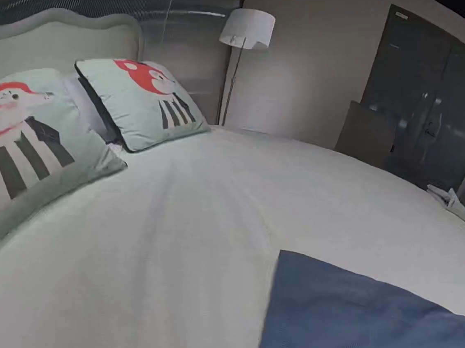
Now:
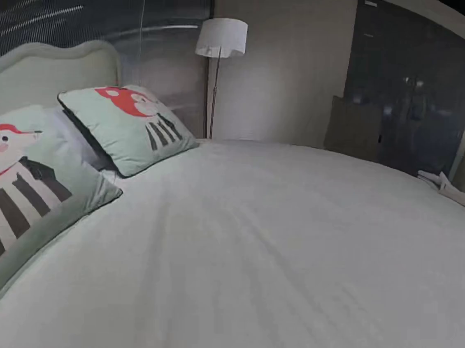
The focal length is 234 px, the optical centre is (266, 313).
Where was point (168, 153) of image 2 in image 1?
[179, 134]
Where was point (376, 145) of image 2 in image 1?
[388, 154]
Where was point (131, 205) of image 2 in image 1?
[134, 179]
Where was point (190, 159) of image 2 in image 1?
[200, 142]
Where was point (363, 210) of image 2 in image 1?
[370, 214]
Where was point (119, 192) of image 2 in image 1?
[123, 165]
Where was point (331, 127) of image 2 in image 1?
[345, 131]
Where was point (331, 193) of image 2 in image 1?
[339, 193]
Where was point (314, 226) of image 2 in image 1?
[320, 223]
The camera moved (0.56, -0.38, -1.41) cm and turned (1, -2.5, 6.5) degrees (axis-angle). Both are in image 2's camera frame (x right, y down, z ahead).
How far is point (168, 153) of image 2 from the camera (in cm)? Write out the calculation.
Match in image 1: (179, 134)
Lens distortion: too large to triangulate
Depth by eye ≈ 58.7 cm
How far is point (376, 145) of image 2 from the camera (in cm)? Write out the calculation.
Match in image 1: (388, 154)
Lens distortion: too large to triangulate
Depth by eye ≈ 125.7 cm
